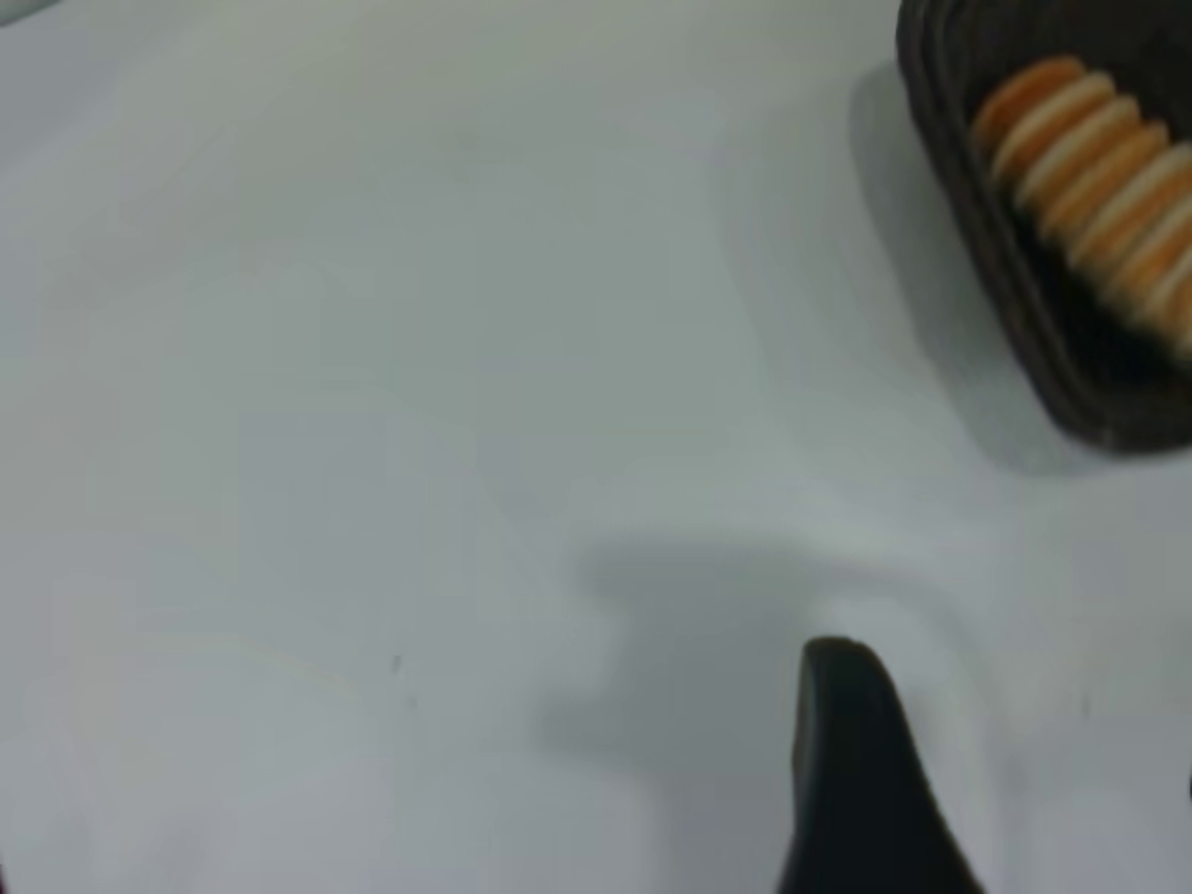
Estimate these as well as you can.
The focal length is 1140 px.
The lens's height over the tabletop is 51.3 cm.
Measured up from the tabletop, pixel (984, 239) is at 7.9 cm.
